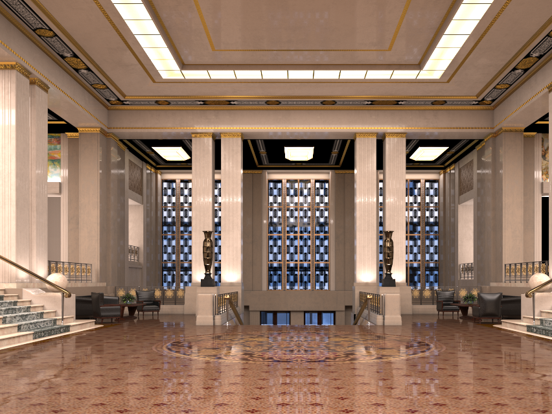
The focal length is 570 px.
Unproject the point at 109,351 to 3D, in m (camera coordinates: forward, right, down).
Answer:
(9.14, -2.71, 2.34)

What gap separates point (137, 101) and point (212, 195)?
4.02m

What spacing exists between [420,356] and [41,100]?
12.2 meters

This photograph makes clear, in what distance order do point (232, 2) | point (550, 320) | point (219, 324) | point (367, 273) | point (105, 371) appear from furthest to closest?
point (367, 273) → point (219, 324) → point (232, 2) → point (550, 320) → point (105, 371)

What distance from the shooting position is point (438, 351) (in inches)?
354

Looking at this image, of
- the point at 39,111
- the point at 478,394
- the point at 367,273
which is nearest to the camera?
the point at 478,394

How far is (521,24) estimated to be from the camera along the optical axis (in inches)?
558

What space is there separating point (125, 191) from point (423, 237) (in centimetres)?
1382

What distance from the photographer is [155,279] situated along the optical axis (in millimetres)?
26781

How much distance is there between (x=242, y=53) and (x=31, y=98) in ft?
18.6

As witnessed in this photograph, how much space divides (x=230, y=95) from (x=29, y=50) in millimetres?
6577

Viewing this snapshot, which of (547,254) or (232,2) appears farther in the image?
(547,254)

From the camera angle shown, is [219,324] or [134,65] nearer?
[219,324]

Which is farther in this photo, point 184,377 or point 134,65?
point 134,65

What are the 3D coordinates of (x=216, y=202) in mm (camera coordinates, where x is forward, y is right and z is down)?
(27821, -2871, -187)

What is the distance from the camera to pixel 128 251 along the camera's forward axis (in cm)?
2288

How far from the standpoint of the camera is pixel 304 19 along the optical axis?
1440 centimetres

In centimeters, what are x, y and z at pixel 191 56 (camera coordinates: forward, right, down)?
(1679, -235, -416)

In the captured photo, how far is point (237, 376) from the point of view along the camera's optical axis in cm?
667

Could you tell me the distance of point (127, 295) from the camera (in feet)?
55.9

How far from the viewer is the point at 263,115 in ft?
67.3

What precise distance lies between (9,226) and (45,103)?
12.5 feet

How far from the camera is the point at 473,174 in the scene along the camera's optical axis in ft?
75.5
